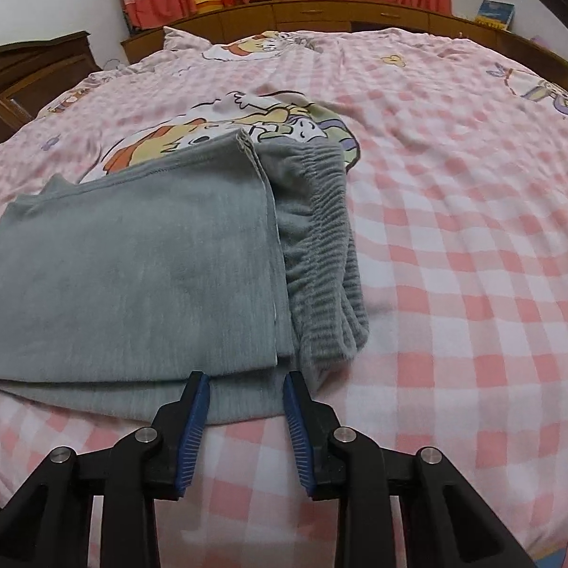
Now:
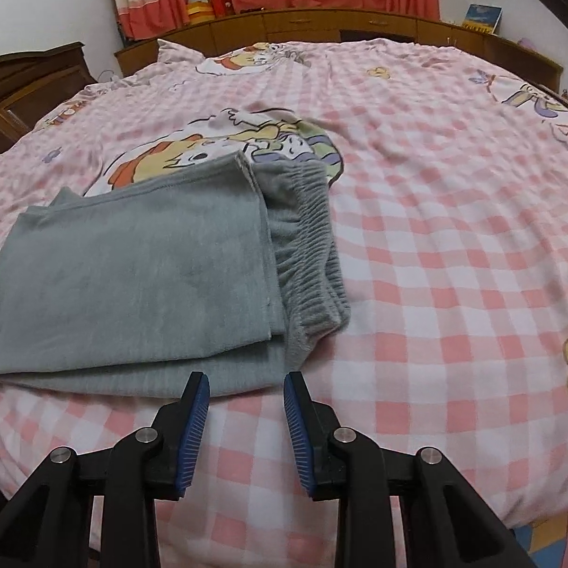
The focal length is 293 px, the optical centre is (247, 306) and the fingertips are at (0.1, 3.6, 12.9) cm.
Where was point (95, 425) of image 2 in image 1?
[76, 441]
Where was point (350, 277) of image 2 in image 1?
[371, 282]
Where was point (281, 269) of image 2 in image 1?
[291, 276]
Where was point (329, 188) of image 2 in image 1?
[346, 175]
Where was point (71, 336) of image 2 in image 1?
[51, 344]
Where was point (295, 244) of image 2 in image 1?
[306, 245]
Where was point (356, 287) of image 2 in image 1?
[378, 293]
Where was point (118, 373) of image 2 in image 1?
[101, 389]
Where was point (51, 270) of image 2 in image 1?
[34, 267]
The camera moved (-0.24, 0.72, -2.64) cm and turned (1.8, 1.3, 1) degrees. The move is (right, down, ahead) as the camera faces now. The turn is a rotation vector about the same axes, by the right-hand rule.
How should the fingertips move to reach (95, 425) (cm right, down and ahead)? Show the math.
Match in image 1: (76, 441)
Lens distortion: too large to triangulate
Estimated depth ≈ 14.5 cm
Right of the camera ≈ -8.9 cm
Down from the camera ≈ 7.0 cm
From the fingertips = (right, down, depth) − fingertips = (-8.9, 7.0, 14.5) − (0.1, 3.6, 12.9) = (-9.0, 3.4, 1.6) cm
Would the fingertips close on that exact spot? no
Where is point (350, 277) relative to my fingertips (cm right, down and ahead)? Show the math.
Match in image 1: (371, 282)
Lens distortion: too large to triangulate
Estimated depth ≈ 16.1 cm
Right of the camera ≈ 5.9 cm
Down from the camera ≈ -1.7 cm
From the fingertips = (right, down, depth) − fingertips = (5.9, -1.7, 16.1) − (0.1, 3.6, 12.9) = (5.8, -5.3, 3.2) cm
Would the fingertips close on that exact spot? no
